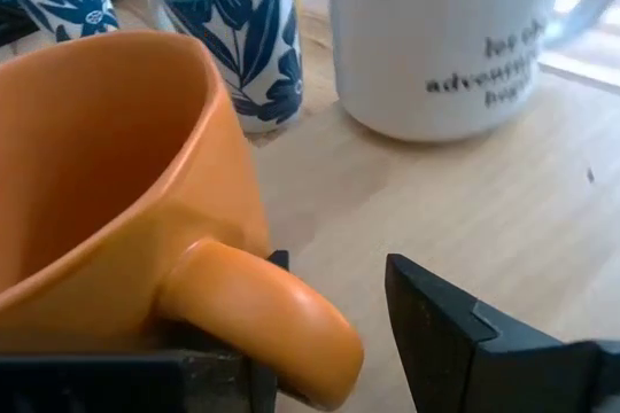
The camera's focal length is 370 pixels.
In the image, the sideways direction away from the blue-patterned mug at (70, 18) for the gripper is right.
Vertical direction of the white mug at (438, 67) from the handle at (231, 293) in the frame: up
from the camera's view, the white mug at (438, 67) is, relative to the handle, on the right.
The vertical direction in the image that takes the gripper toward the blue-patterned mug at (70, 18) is up.
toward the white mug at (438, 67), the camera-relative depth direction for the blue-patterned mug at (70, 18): closer
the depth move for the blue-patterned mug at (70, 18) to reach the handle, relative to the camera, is closer
